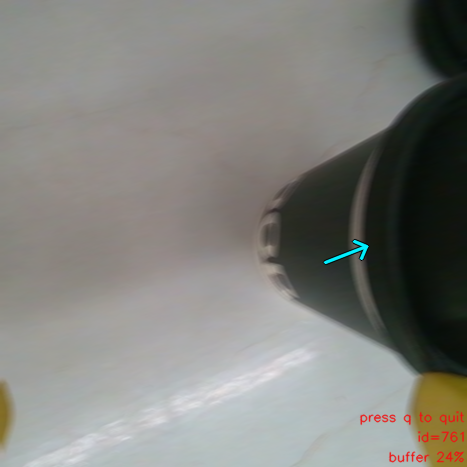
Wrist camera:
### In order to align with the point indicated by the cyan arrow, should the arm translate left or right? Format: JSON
{"answer": "right"}

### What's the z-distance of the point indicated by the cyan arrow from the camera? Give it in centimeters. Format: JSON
{"answer_cm": 9.2}

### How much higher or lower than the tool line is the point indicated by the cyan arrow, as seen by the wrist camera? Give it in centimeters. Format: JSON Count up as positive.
{"up_cm": 3.2}

